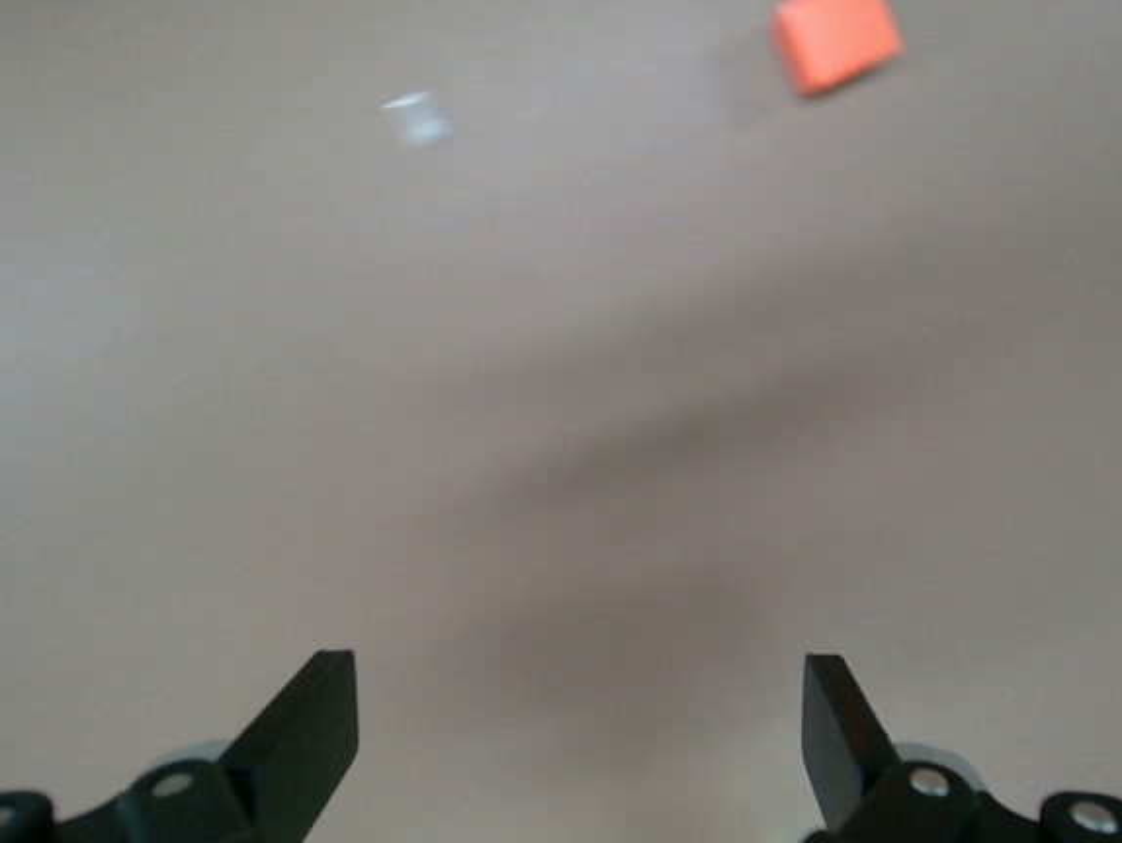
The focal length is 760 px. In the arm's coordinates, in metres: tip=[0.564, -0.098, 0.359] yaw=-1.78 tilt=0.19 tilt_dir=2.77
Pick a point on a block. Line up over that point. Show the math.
Block: at (835, 30)
Where the gripper would land: (632, 325)
Error right in the picture ≈ 0.119 m
Error up in the picture ≈ 0.178 m
Picture right, in the arm's axes = (cos(yaw), sin(yaw)) = (cos(-1.78), sin(-1.78)) = (-0.208, -0.978)
Picture up, in the arm's axes = (-sin(yaw), cos(yaw)) = (0.978, -0.208)
Move = error right * picture right + error up * picture up = 0.119 * (-0.208, -0.978) + 0.178 * (0.978, -0.208) = (0.149, -0.153) m
New position = tip + move = (0.564, -0.098) + (0.149, -0.153) = (0.713, -0.251) m
Length of the move = sqrt(0.149^2 + (-0.153)^2) = 0.214 m
Lined up before the move (within 0.02 m)? 0.214 >= 0.02, so no
